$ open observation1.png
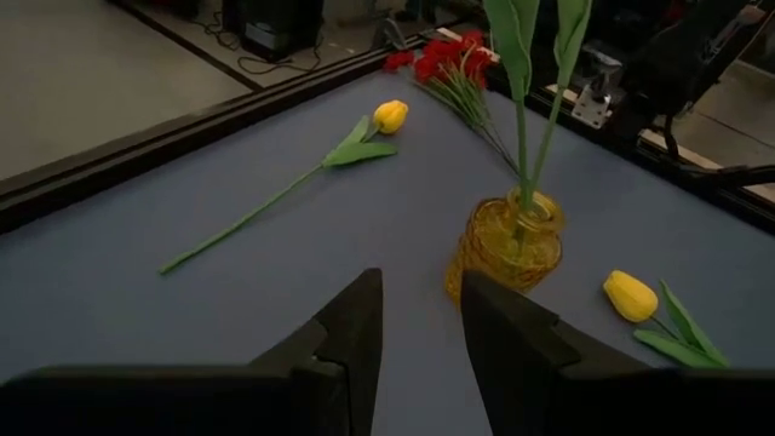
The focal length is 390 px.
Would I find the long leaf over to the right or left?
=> Right.
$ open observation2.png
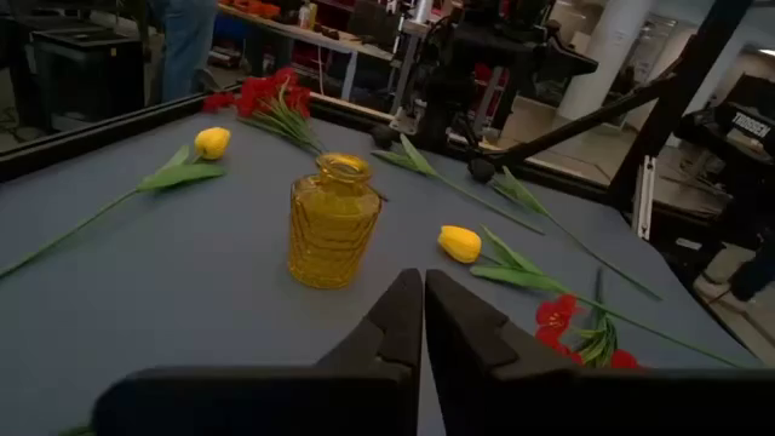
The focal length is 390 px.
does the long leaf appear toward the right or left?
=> Left.
